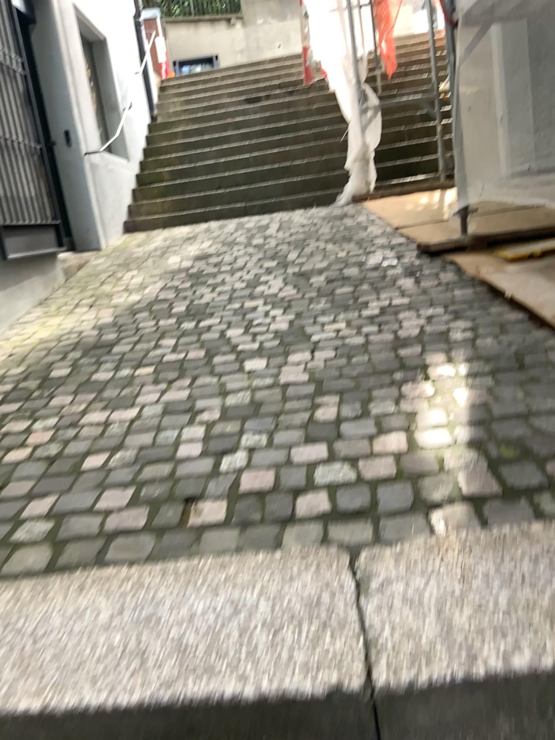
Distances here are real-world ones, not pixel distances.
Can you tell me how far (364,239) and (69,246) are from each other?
7.08 ft

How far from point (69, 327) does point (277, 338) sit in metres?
1.31

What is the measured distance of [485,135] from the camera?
3.05 meters

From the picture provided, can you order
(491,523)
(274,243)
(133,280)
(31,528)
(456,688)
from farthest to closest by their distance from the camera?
(274,243) → (133,280) → (31,528) → (491,523) → (456,688)

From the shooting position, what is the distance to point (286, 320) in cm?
277

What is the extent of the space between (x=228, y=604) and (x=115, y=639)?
0.68ft

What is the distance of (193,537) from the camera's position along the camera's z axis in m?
1.37

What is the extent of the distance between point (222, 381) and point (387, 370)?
1.91 ft

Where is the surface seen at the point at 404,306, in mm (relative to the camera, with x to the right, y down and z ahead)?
(554, -239, 2674)

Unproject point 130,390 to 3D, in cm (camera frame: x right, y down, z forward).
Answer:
(-54, 10, 229)

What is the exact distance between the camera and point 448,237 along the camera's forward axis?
350 centimetres

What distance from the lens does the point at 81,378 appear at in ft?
8.10

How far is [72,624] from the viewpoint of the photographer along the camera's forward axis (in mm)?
1174

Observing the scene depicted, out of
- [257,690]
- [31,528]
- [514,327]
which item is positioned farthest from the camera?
[514,327]

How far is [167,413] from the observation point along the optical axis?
2041mm

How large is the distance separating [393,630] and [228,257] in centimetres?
348

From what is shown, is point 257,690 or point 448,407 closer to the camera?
point 257,690

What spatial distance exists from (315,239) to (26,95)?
2089mm

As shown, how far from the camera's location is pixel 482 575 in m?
1.11

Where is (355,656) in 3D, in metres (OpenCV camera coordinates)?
(0.13, 0.47, 0.99)

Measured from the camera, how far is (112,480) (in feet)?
5.54

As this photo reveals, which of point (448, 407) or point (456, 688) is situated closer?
point (456, 688)

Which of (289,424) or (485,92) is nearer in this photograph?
(289,424)
